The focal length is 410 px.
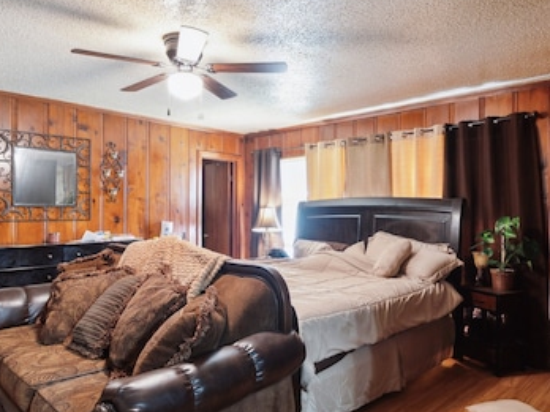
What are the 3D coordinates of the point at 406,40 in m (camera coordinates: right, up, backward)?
(0.89, 1.12, -2.74)

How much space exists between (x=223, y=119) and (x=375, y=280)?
9.59ft

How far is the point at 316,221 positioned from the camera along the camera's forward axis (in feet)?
16.3

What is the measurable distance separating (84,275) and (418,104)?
3648 mm

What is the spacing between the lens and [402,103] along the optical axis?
4411mm

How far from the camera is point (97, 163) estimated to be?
4793 mm

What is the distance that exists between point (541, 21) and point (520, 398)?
2.56 meters

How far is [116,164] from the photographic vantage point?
492cm

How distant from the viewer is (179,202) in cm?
557

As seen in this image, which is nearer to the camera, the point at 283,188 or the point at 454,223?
the point at 454,223

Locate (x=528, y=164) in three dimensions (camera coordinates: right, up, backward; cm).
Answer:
(228, 37, -361)

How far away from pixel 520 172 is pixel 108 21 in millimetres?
3491

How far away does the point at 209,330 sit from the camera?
1730mm

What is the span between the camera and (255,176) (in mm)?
6154

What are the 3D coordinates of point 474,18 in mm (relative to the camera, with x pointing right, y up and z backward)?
(1195, 1121, -2423)

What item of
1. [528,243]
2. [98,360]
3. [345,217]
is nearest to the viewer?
[98,360]

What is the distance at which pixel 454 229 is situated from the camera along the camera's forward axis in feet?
12.2

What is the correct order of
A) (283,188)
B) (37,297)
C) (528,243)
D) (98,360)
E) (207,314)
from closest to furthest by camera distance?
(207,314) → (98,360) → (37,297) → (528,243) → (283,188)

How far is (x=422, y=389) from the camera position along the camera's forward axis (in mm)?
3061

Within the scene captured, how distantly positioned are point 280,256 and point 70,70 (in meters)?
2.98

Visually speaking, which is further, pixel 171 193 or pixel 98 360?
pixel 171 193

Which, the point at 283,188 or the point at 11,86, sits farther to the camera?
the point at 283,188

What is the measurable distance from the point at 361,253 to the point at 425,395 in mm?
1381
